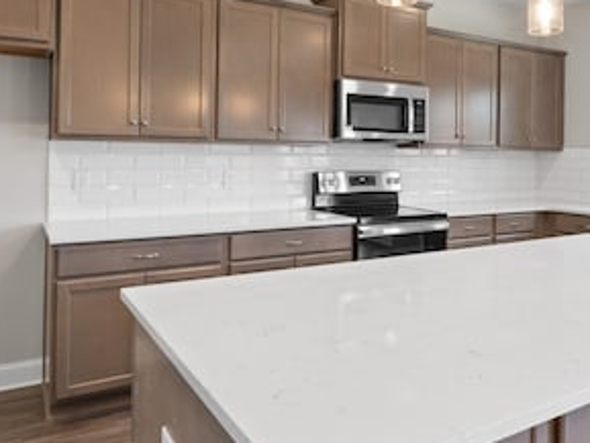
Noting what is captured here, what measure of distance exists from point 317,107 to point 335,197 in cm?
71

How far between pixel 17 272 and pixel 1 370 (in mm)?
504

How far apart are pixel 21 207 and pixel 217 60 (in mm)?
1297

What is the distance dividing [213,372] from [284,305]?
0.46 metres

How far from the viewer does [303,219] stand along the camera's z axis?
137 inches

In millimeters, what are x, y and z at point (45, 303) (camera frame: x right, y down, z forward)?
(-1230, 389, 3179)

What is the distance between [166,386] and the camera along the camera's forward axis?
1436mm

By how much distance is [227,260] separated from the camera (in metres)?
3.16

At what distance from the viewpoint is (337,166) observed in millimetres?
4111

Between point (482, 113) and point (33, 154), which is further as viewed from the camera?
point (482, 113)

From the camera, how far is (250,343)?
1289 mm

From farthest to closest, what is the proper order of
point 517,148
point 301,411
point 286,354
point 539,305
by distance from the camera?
point 517,148
point 539,305
point 286,354
point 301,411

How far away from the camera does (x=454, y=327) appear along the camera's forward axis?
1347mm

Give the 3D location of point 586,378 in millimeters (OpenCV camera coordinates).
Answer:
(534, 284, 1032)

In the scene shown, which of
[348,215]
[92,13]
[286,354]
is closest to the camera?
[286,354]

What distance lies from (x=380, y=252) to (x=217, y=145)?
1219 mm

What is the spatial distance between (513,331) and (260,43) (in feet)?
8.50

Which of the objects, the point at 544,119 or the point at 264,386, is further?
the point at 544,119

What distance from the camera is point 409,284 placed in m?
1.75

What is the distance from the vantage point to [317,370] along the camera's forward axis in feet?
3.68

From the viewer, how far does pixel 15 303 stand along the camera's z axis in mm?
3346

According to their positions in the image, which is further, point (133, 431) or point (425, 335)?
point (133, 431)

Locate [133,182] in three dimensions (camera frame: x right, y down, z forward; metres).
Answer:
(-0.91, -0.24, 3.50)
